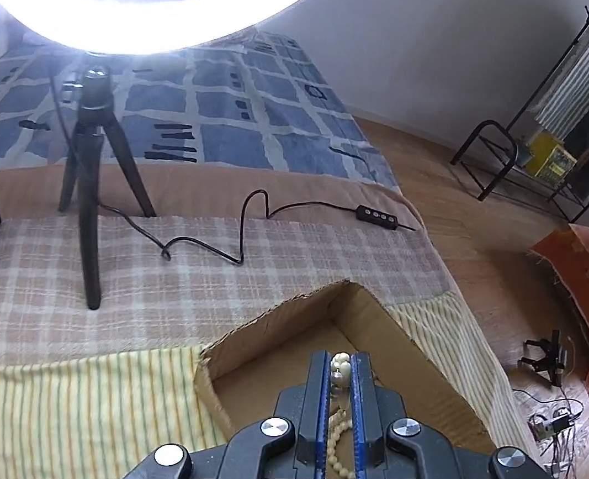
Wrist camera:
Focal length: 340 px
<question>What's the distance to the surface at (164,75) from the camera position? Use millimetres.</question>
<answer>Approximately 662 millimetres.</answer>
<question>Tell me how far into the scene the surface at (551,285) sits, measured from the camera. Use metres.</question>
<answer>Approximately 1.331 metres.</answer>
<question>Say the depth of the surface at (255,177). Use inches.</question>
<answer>Approximately 18.8 inches.</answer>
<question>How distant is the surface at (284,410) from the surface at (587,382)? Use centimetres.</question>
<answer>Approximately 160.3 centimetres.</answer>
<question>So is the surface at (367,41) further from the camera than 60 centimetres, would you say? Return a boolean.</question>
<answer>True</answer>
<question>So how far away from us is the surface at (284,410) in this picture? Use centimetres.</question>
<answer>Approximately 8.3 centimetres.</answer>
